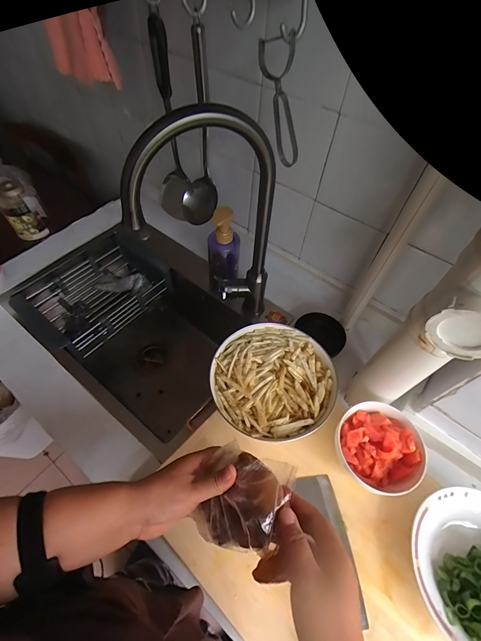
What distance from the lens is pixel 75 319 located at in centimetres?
71.0

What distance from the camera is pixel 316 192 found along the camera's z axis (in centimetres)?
61.2

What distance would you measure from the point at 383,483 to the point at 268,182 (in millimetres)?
484

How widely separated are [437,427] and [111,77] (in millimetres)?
872

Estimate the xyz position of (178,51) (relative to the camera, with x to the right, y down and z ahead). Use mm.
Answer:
(-103, -452, 515)

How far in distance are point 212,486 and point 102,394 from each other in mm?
340

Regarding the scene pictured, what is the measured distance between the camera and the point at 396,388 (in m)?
0.51

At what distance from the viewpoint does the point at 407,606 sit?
1.350 ft

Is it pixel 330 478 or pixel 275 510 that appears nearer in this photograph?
pixel 275 510

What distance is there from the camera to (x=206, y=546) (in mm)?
426

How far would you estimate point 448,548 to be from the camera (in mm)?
442

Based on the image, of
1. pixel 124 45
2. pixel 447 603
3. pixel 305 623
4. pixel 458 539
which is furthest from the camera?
pixel 124 45

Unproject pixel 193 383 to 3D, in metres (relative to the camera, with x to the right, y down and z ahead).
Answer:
(-0.119, 0.161, 0.778)

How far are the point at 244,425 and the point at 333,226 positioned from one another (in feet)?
1.46

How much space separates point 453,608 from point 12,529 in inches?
20.65

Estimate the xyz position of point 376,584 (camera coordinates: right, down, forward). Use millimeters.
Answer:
(185, 359, 417)

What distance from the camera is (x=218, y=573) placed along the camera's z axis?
0.41 metres

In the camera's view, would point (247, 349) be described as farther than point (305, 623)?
Yes

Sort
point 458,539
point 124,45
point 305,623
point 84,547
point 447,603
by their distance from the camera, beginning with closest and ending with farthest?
point 305,623 < point 84,547 < point 447,603 < point 458,539 < point 124,45

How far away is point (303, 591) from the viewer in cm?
25.3

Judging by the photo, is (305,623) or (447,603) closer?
(305,623)

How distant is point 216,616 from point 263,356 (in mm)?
357

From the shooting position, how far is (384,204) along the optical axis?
545mm
